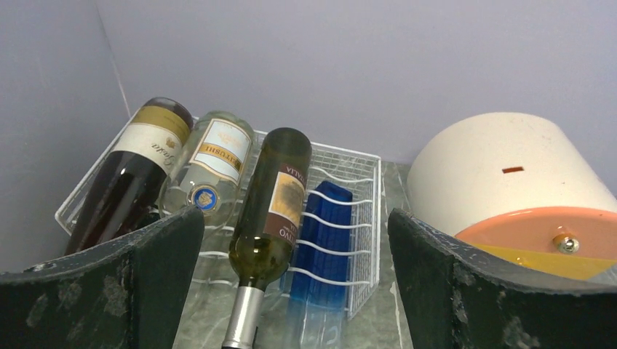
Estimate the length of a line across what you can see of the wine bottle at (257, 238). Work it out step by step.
Real size ≈ 6.9 cm
Edges: (234, 231), (293, 249)
Apparent size = √((293 − 234)² + (249 − 231)²) = 62 px
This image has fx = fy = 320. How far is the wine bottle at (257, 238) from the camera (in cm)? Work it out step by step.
Distance from the camera = focal length × real size ÷ apparent size = 320 × 6.9 ÷ 62 = 35.6 cm
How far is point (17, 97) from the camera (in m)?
0.38
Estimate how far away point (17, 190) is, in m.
0.40
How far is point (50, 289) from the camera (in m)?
0.06
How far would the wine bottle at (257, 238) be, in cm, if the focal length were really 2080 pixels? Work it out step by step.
Distance from the camera = focal length × real size ÷ apparent size = 2080 × 6.9 ÷ 62 = 231.5 cm
